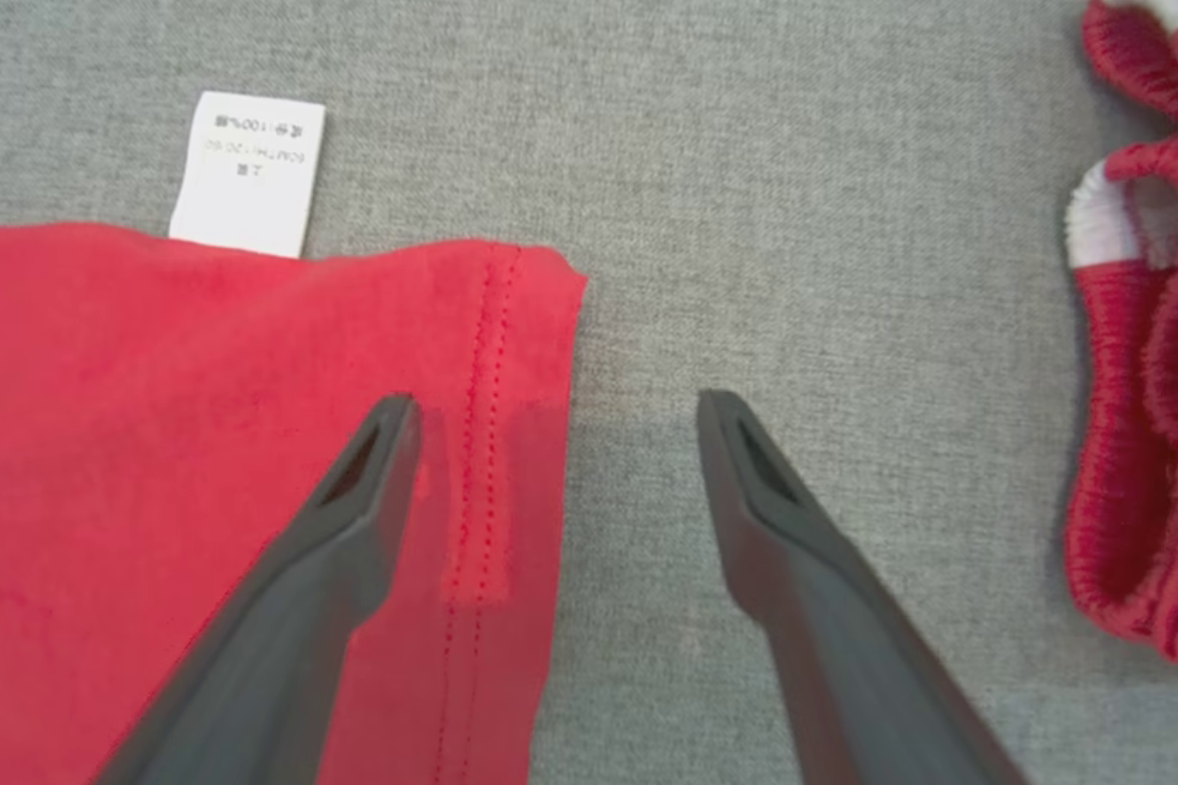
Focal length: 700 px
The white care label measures 2.6 cm across.
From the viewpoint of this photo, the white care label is 13.7 cm away.
